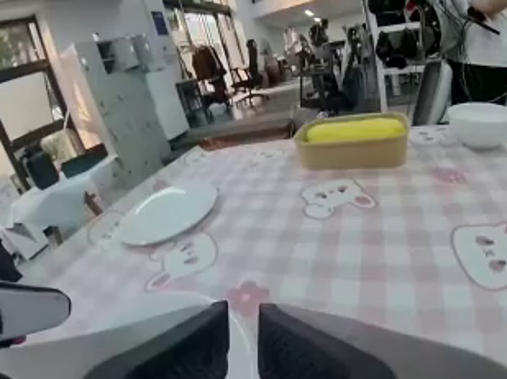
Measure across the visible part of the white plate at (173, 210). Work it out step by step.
True span ≈ 16.5 cm
Edge pixels: (119, 237), (216, 189)
Span in pixels = √((216 - 119)² + (237 - 189)²) = 108 px
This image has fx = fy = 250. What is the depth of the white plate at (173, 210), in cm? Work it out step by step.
Depth = focal length · true span / span in pixels = 250 · 16.5 / 108 = 38.2 cm
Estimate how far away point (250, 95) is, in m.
4.886
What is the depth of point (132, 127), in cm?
308.5
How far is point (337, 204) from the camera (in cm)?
27.1
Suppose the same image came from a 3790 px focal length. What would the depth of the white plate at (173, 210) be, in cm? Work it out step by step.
Depth = focal length · true span / span in pixels = 3790 · 16.5 / 108 = 579.0 cm
